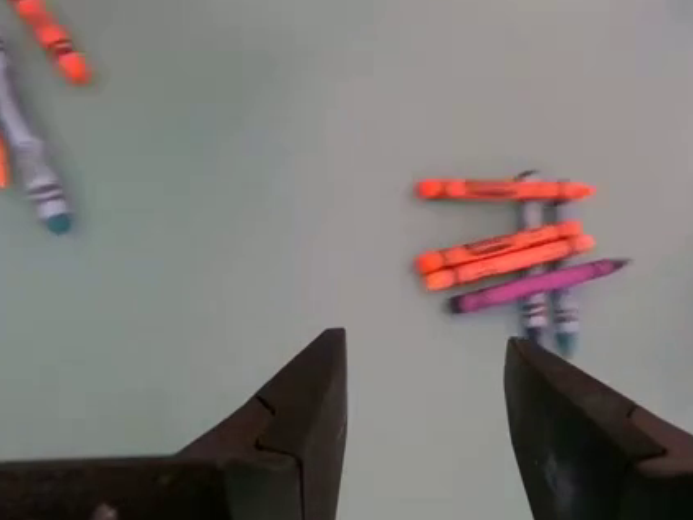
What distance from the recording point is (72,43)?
0.718 ft

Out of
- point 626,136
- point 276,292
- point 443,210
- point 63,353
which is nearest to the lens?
point 63,353

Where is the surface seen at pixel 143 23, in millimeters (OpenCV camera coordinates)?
(-85, -99, 230)

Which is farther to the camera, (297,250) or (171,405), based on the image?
(297,250)

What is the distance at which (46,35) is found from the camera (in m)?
0.210

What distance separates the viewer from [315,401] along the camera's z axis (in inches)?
2.91

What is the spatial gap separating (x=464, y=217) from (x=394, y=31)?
0.334 ft

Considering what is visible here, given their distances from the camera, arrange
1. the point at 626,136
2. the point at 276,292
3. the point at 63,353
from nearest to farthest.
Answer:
1. the point at 63,353
2. the point at 276,292
3. the point at 626,136

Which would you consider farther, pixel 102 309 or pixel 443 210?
pixel 443 210

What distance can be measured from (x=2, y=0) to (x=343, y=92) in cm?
13.9

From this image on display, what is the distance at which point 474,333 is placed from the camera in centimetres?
23.9

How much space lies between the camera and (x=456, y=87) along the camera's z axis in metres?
0.273

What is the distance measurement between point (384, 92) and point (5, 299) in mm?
180

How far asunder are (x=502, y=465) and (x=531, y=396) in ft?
0.517

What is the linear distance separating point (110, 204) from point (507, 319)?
6.95 inches

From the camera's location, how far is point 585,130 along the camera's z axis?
293 mm

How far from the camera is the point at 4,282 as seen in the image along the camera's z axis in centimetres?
18.9

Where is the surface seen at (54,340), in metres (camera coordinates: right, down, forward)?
(-0.101, 0.028, 0.189)

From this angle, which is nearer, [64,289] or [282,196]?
[64,289]

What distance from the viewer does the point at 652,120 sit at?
0.313 metres

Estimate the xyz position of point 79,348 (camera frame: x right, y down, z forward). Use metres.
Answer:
(-0.093, 0.031, 0.190)

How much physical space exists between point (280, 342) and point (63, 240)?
0.088 meters

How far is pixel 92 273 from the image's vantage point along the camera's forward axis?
0.198 m
